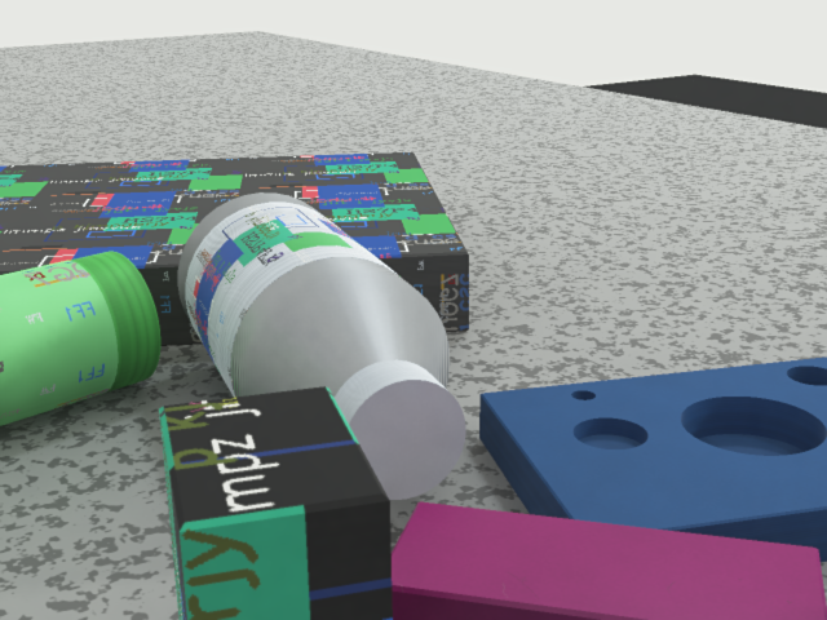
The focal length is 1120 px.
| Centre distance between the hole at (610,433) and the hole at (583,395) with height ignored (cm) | 2.5 |
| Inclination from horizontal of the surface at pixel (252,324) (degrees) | 56 |
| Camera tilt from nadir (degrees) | 71 |
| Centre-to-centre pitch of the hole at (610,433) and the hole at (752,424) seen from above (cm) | 3.9 |
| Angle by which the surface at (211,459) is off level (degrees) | 0 |
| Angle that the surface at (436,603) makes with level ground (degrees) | 89 |
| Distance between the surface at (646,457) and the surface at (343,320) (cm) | 8.3 |
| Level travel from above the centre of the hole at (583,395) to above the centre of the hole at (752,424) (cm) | 4.7 |
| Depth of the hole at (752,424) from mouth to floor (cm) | 1.2 |
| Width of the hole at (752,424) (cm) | 3.7 |
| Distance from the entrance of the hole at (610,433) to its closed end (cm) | 0.5 |
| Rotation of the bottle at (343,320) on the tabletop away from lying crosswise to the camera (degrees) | 69 |
